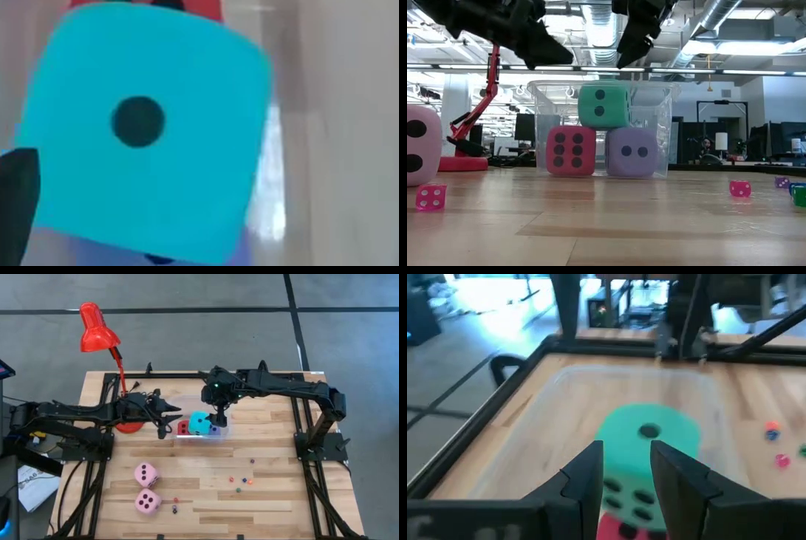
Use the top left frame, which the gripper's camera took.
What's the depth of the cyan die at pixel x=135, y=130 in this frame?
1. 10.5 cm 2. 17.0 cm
2

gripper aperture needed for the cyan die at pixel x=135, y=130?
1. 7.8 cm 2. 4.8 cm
1

